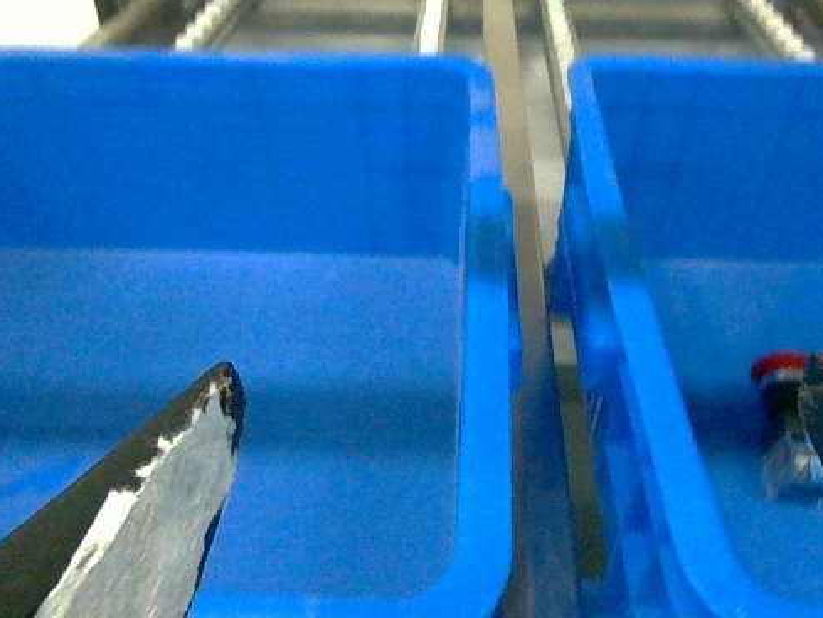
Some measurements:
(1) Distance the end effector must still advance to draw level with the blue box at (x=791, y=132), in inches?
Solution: roughly 12.7 inches
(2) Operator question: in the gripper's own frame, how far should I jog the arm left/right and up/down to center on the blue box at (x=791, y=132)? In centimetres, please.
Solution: right by 19.2 centimetres, down by 9.1 centimetres
